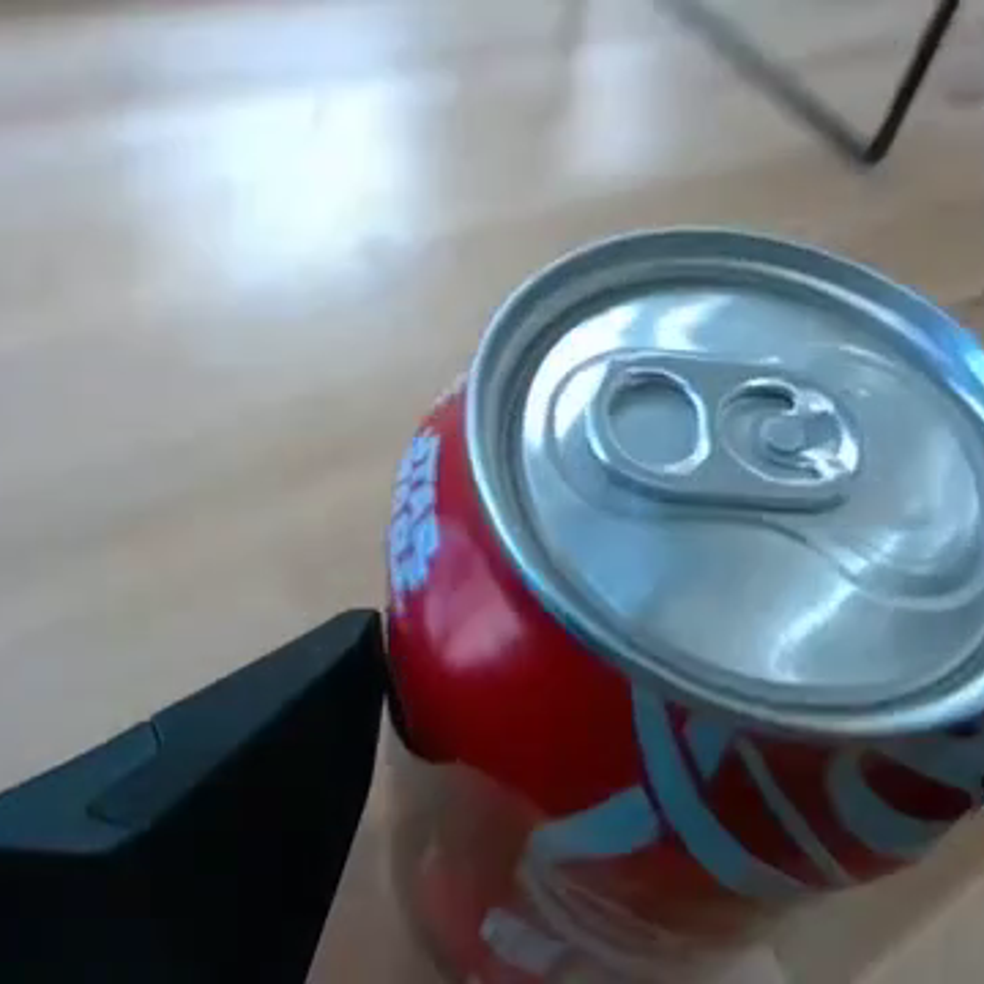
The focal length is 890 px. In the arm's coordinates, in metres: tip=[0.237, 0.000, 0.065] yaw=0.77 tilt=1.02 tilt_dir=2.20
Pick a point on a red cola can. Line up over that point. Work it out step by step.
Red cola can: at (736, 537)
Where the gripper would land: (676, 653)
Gap right in the image: about -0.003 m
Gap up in the image: about -0.004 m
Image right, in the arm's axes = (cos(yaw), sin(yaw)) = (cos(0.77), sin(0.77)) = (0.718, 0.696)
Image up, in the arm's axes = (-sin(yaw), cos(yaw)) = (-0.696, 0.718)
Move = gap right * image right + gap up * image up = -0.003 * (0.718, 0.696) + (-0.004) * (-0.696, 0.718) = (0.001, -0.005) m
Goal = tip + move = (0.237, 0.000) + (0.001, -0.005) = (0.238, -0.005) m
Distance to move = sqrt(0.001^2 + (-0.005)^2) = 0.005 m
Lined up already (within 0.02 m)? 0.005 < 0.02, so yes
